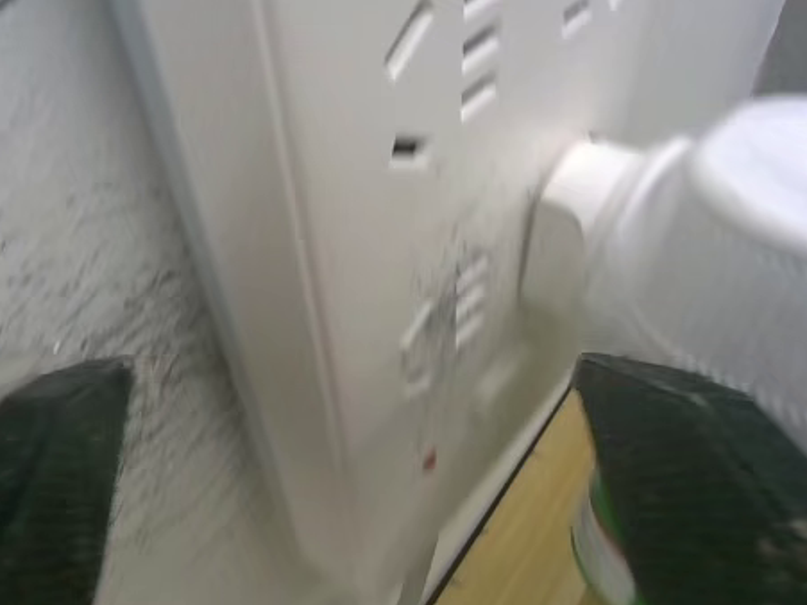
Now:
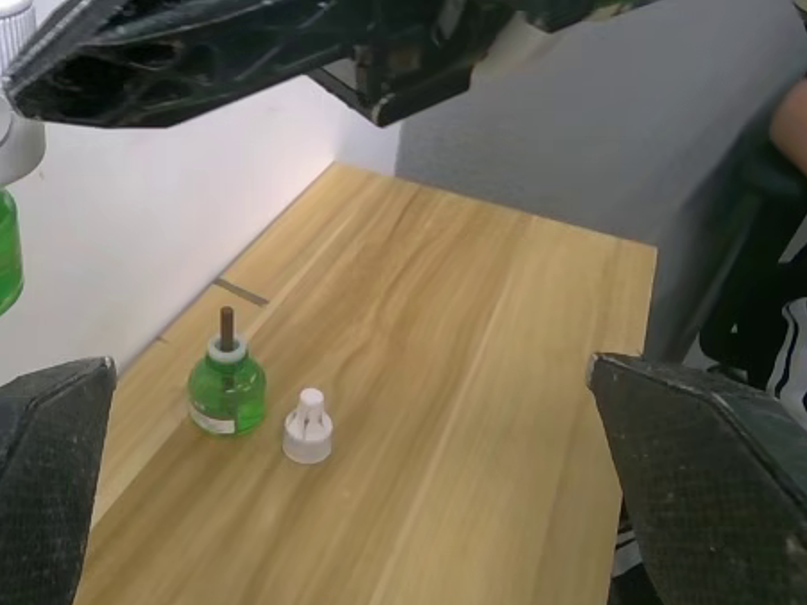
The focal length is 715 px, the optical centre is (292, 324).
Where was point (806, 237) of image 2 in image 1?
out of view
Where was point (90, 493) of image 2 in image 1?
on the gripper
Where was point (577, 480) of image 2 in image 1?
out of view
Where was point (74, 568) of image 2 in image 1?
on the gripper
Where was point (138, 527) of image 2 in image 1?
out of view
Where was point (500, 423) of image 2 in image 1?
out of view
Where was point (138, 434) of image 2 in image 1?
[543, 550]
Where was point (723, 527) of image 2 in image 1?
on the gripper
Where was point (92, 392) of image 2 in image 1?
on the gripper
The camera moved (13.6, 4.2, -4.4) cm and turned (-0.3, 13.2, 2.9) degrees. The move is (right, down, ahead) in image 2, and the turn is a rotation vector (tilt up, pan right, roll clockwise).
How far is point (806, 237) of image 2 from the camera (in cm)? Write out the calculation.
Match in image 1: out of view, so can't triangulate
Depth by eye ~ 89.4 cm
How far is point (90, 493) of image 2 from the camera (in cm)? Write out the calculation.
Match in image 1: it moves with the camera, so can't triangulate
Depth by eye ~ 8.9 cm
